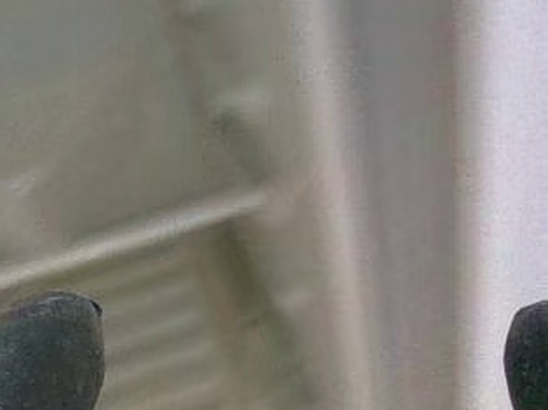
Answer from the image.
Question: depth from camera for the spot at <160, 362>
(in mm) Answer in a sentence.
Answer: The depth is 489 millimeters.

Question: How far is the spot at <202, 390> from where the picture was taken, in mm? Answer in a sentence.
Answer: Its depth is about 468 millimeters.

Question: For the spot at <28, 388> and the spot at <141, 403>, which is farther from the camera? Answer in a sentence.
Answer: The spot at <141, 403> lies farther out.

Question: What's the z-distance of the spot at <153, 403> from the camera, in mm? Answer in a sentence.
Answer: I'd estimate 464 millimeters.

Question: Estimate the camera's range to the spot at <18, 329>. (in mm) Tell me briefly.
Answer: 80 millimeters from the camera.

